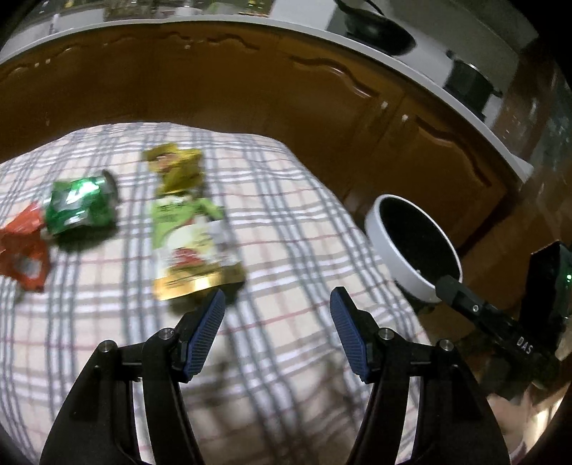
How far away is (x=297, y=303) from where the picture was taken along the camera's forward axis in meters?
0.186

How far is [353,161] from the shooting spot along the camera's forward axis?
2.193 ft

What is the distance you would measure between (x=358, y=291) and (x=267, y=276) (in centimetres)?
10.1

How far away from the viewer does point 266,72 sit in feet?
2.095

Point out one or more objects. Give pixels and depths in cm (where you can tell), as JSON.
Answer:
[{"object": "white bin", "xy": [404, 261], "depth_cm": 23.9}, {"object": "checked tablecloth", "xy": [286, 229], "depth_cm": 24.4}, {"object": "red wrapper", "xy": [21, 247]}, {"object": "white countertop", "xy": [411, 68], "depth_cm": 38.5}, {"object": "crushed green can", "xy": [80, 207]}]

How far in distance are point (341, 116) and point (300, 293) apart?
24.56 inches

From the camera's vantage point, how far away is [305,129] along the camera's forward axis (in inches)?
27.34

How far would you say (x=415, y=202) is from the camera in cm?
61.1

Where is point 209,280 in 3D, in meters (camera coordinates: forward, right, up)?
(0.148, -0.046, -0.031)

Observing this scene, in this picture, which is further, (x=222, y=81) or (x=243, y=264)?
(x=222, y=81)

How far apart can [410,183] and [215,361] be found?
0.704 meters

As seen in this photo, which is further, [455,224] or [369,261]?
[455,224]

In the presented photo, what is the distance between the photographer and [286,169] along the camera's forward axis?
0.320 m

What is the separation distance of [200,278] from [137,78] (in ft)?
4.733

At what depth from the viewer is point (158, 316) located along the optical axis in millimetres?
142

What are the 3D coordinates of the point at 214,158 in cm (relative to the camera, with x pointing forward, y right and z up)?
(28.8, -8.5, 10.7)

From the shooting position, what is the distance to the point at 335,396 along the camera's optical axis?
135 millimetres

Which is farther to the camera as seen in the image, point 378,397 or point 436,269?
point 436,269
